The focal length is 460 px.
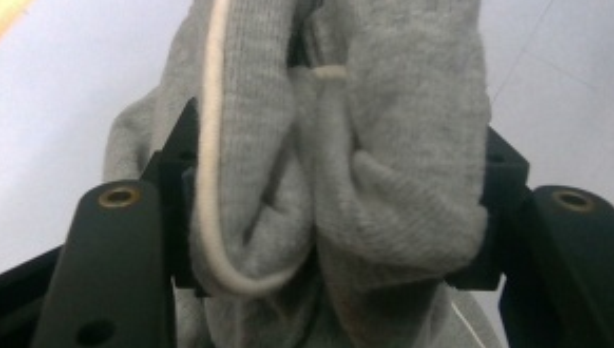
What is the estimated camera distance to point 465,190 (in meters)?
0.074

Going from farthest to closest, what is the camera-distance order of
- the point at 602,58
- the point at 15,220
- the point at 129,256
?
the point at 602,58, the point at 15,220, the point at 129,256

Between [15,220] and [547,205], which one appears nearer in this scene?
[547,205]

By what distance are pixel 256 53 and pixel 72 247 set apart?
0.043 metres

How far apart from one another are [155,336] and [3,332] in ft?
0.095

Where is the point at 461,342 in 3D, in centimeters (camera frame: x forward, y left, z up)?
(23.3, -7.7, -8.5)

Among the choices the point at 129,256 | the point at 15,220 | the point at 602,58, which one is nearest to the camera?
the point at 129,256

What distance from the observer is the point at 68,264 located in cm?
6.3

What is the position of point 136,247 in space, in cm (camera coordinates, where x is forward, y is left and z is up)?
(6.7, 2.5, -1.1)

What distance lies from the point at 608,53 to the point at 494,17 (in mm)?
75

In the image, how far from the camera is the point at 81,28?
304 mm

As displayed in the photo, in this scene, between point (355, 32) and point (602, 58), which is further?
point (602, 58)

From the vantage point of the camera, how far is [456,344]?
0.762 ft

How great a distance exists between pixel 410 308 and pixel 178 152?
0.054m

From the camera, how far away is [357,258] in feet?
0.259

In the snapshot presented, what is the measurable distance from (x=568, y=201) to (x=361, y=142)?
0.038 meters

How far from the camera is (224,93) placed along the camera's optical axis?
7.8cm

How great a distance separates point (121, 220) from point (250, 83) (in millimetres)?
31

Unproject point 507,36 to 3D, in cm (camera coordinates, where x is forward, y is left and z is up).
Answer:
(30.0, -13.0, 8.9)

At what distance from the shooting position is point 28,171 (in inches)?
11.14

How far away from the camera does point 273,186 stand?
84 millimetres

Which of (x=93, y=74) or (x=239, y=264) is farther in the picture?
(x=93, y=74)

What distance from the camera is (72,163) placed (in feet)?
0.931
